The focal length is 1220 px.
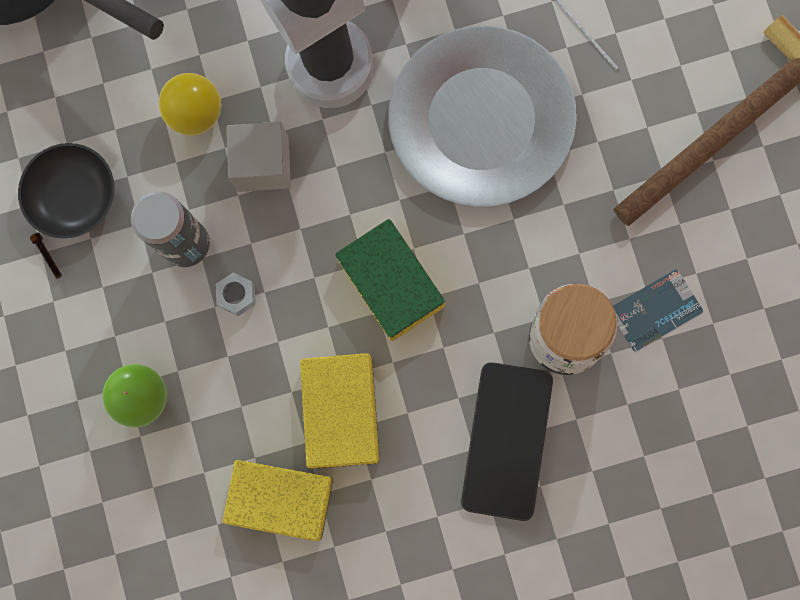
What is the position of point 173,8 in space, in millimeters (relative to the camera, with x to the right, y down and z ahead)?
(-254, -327, 1374)

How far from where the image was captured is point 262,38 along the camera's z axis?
1.363 meters

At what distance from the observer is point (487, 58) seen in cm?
133.9

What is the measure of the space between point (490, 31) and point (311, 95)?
8.19 inches

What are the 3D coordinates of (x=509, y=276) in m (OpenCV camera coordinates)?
(0.117, -0.025, 1.308)

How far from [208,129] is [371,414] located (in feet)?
1.169

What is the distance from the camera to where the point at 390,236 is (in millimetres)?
1284

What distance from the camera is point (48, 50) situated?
137.3 centimetres

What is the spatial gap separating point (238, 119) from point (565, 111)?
0.358 metres

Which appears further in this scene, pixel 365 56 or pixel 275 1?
pixel 365 56

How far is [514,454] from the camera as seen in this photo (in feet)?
4.169

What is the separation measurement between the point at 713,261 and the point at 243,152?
511mm

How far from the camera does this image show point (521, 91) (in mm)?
1335

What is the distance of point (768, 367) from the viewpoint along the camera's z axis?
1280 millimetres

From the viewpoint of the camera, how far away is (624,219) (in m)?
1.295

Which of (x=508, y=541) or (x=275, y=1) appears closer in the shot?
(x=275, y=1)

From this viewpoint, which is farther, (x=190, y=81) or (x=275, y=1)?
(x=190, y=81)
